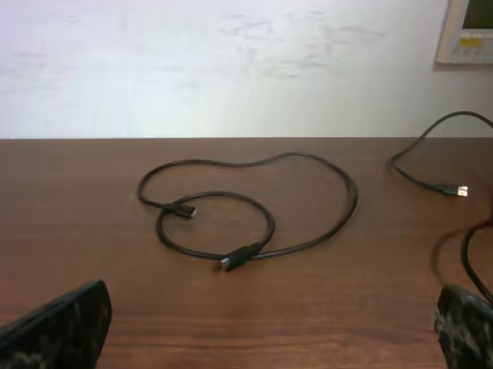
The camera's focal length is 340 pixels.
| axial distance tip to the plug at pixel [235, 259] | 200 millimeters |
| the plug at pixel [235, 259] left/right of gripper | left |
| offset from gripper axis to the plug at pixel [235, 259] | 41 millimeters to the left, then 138 millimeters down |
